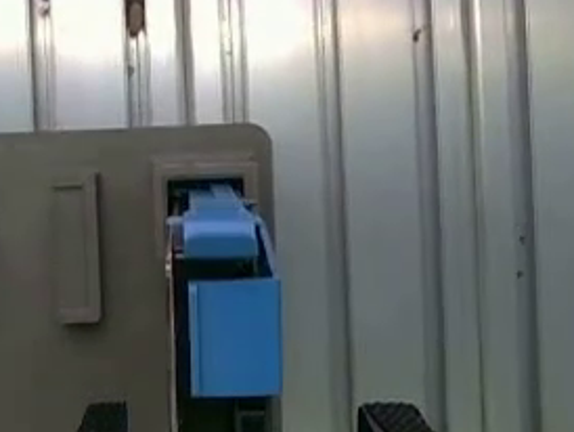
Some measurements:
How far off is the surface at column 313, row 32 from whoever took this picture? I'd say 345 millimeters.
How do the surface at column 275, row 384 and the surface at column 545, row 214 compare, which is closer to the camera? The surface at column 275, row 384 is closest.
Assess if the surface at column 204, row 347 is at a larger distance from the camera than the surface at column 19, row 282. Nope
